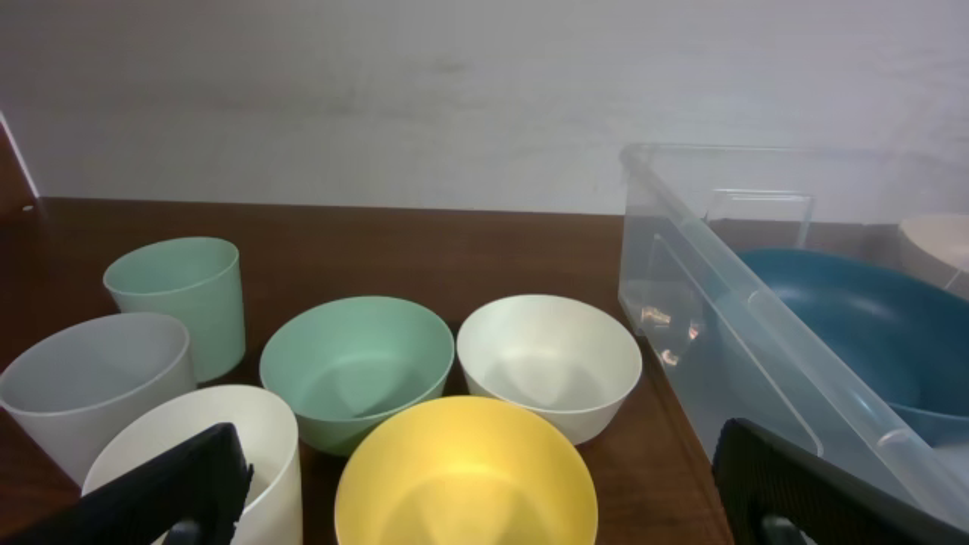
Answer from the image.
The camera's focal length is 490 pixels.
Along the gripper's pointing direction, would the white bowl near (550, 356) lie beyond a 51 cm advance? nope
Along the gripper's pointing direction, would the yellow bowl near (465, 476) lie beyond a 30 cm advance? nope
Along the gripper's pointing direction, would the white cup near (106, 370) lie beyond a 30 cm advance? nope
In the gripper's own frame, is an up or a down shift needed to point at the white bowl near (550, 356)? down
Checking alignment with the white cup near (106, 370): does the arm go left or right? left
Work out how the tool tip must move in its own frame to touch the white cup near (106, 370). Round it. 21 cm left, 10 cm down, 15 cm forward
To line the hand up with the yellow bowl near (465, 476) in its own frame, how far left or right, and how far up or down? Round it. 1 cm left, 16 cm down
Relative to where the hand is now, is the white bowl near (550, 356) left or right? right
